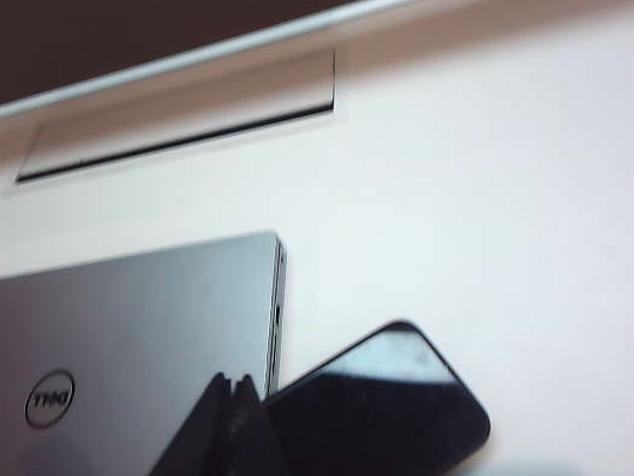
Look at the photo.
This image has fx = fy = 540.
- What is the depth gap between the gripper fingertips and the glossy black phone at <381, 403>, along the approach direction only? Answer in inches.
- 5.2 in.
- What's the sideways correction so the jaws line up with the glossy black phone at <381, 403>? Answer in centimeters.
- Right by 5.8 cm.
